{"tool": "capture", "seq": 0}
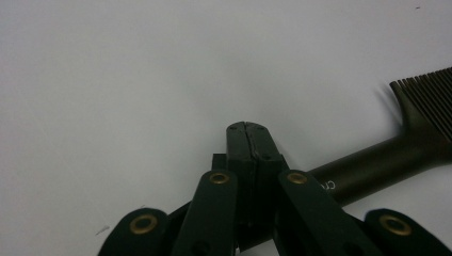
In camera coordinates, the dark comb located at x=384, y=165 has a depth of 10 centimeters.
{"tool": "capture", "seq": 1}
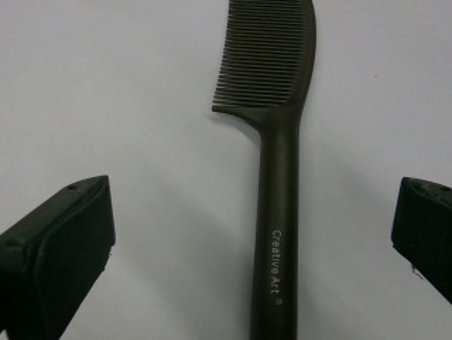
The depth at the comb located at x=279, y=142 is 15 centimeters.
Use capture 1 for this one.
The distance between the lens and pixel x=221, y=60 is 17 centimeters.
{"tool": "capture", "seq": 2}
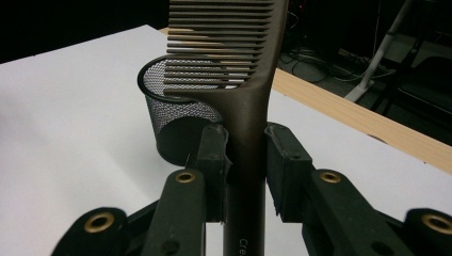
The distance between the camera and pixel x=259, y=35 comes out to 10 centimeters.
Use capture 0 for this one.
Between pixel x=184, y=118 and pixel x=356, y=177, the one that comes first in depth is pixel x=356, y=177.
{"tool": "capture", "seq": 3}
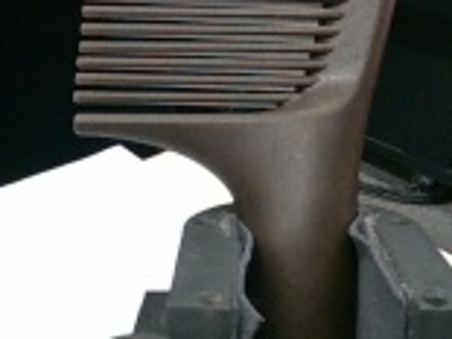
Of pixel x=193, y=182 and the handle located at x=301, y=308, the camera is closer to the handle located at x=301, y=308.
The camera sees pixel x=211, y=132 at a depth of 10 centimeters.
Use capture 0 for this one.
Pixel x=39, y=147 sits 11 centimeters from the camera.
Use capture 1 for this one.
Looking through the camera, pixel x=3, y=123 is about 16 centimeters away.
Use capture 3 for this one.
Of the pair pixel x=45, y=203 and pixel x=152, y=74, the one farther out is pixel x=45, y=203.
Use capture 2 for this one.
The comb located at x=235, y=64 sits 10 centimeters from the camera.
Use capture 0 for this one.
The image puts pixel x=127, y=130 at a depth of 12 centimeters.
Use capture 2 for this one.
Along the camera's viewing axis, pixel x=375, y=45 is 151 centimeters out.
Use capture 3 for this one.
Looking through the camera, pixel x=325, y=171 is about 10 centimeters away.
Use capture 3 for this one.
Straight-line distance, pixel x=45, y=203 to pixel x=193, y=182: 10 centimeters.
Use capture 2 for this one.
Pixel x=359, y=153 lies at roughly 29 centimeters from the camera.
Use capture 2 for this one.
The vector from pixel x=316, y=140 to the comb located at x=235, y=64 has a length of 24 centimeters.
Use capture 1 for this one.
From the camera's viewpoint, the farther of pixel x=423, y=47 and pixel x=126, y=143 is pixel x=423, y=47.
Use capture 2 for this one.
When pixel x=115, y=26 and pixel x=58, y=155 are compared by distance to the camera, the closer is pixel x=58, y=155.
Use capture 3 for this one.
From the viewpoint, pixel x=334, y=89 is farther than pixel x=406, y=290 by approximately 2 centimeters.
